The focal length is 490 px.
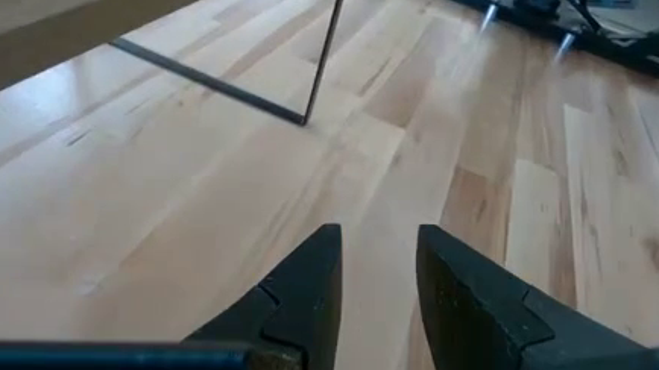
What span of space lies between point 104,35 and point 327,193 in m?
0.200

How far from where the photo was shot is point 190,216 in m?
0.263

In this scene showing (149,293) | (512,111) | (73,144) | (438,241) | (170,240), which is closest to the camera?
(438,241)

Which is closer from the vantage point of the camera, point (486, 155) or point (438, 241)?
point (438, 241)

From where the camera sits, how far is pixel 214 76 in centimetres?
37.1

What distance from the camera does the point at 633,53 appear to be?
634mm

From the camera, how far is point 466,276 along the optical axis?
0.079 meters

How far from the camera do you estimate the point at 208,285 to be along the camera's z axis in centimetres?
23.4

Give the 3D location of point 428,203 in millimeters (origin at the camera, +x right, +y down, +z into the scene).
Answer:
(65, 12, 319)

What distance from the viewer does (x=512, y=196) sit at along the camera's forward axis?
348mm

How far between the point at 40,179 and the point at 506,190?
293mm

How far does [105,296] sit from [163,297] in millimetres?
24

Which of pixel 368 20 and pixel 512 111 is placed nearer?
pixel 512 111

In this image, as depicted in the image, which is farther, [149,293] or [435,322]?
[149,293]

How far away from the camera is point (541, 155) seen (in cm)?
40.2

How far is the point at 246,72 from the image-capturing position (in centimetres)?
38.8

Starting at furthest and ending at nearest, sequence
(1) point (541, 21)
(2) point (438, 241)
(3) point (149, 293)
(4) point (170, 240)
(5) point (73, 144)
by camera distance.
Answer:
(1) point (541, 21)
(5) point (73, 144)
(4) point (170, 240)
(3) point (149, 293)
(2) point (438, 241)

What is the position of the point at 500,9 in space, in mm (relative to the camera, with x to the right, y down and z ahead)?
(233, -239, 653)

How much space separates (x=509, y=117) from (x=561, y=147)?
0.169ft

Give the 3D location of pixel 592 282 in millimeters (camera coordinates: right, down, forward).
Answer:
(162, 60, 300)

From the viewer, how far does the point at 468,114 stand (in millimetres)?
424

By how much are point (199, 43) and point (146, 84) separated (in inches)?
3.16

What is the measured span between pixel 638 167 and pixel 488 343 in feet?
1.440
